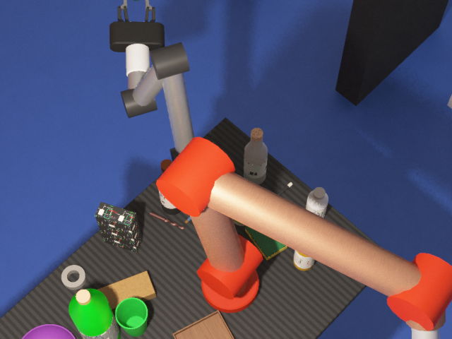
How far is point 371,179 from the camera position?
3.26 meters

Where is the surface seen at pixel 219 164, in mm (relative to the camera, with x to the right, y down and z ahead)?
(-13, -9, 1667)

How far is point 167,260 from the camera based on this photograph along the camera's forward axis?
7.140 ft

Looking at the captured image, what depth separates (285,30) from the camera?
11.756 feet

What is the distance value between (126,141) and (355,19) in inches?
39.88

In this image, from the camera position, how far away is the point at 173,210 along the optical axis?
2.21 meters

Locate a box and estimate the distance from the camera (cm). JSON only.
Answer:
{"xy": [129, 289], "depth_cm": 210.5}

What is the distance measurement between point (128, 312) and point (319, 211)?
542mm

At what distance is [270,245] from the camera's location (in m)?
2.17

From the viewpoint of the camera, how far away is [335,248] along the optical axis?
66.87 inches

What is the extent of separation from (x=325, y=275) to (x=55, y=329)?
68.6cm

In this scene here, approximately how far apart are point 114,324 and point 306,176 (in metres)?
1.45

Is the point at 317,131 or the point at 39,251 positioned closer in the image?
the point at 39,251

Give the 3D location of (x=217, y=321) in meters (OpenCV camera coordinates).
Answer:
(-0.022, 0.377, 2.099)

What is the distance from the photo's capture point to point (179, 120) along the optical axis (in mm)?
2065

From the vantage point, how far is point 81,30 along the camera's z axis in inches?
141.43

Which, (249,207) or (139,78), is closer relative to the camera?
(249,207)

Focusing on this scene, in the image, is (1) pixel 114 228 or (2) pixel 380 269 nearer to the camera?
(2) pixel 380 269
